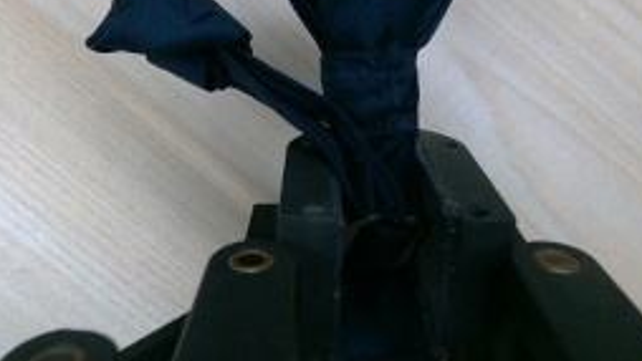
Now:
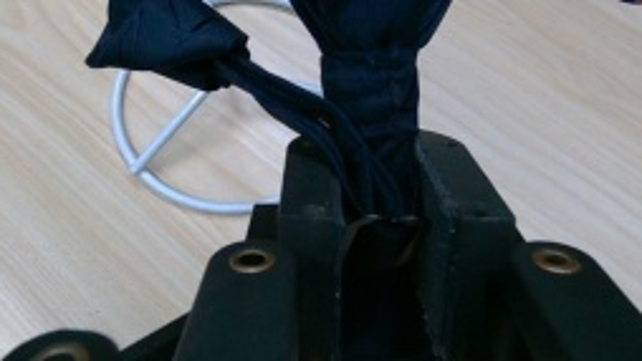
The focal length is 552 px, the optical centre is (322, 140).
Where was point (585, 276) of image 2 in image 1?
on the gripper
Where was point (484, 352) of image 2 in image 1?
on the gripper
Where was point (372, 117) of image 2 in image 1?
moved
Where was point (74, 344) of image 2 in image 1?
on the gripper
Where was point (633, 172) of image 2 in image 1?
out of view
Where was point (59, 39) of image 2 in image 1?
out of view
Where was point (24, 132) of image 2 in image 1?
out of view
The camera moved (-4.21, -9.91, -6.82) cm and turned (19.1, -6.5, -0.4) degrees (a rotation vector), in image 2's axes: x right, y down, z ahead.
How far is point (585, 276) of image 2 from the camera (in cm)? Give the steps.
In image 1: it moves with the camera, so can't triangulate
Estimated depth ≈ 6.8 cm
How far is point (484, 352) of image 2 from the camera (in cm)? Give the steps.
In image 1: it moves with the camera, so can't triangulate
Estimated depth ≈ 7.9 cm
